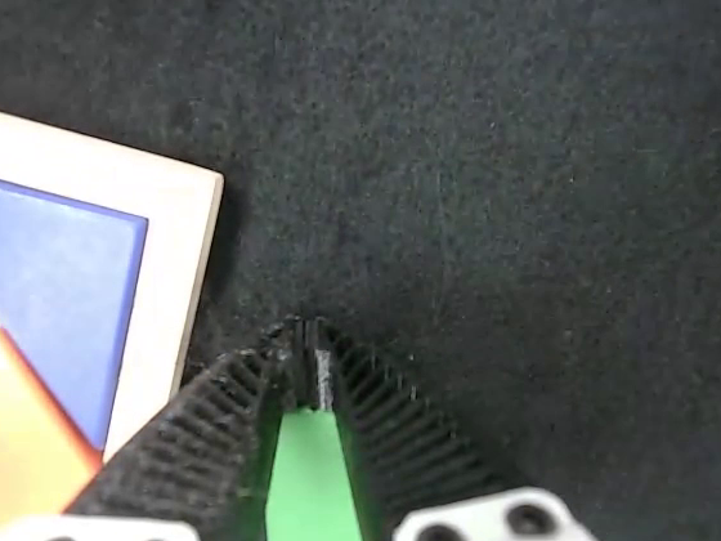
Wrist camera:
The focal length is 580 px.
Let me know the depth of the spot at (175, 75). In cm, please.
10.7 centimetres
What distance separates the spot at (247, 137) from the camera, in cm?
11.0 centimetres
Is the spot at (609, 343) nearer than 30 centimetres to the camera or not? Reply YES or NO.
YES
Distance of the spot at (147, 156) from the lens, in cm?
10.7 centimetres
